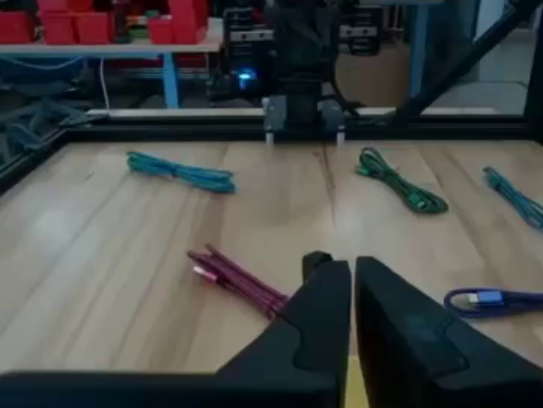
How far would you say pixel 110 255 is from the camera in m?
0.476

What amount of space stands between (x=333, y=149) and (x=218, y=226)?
27.1 cm

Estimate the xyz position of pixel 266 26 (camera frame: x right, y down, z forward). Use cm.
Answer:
(-0.4, -20.1, 55.1)

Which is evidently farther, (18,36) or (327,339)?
(18,36)

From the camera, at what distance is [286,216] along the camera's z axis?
0.536m

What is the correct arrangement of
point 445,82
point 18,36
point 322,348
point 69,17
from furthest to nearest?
point 18,36, point 69,17, point 445,82, point 322,348

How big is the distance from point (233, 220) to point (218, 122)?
32.3cm

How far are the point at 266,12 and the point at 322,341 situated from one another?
1.720 feet

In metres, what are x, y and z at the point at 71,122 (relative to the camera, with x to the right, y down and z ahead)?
(-0.320, -0.131, 0.814)

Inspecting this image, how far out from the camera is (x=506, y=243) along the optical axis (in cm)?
46.4

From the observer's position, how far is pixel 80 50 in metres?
2.198

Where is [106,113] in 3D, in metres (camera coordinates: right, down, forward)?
(-0.287, -0.158, 0.877)

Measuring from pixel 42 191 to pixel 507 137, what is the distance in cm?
67.5

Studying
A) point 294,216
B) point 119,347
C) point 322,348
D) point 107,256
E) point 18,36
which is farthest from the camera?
point 18,36

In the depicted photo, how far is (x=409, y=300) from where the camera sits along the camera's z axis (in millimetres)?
80

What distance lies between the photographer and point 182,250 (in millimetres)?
479

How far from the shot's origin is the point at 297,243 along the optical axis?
484 mm

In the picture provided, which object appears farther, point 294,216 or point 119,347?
point 294,216

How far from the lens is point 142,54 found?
7.264 feet

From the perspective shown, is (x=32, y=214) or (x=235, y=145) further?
(x=235, y=145)

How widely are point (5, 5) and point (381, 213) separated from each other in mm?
2691

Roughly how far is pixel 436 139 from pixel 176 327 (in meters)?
0.542

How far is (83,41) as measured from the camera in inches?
87.09
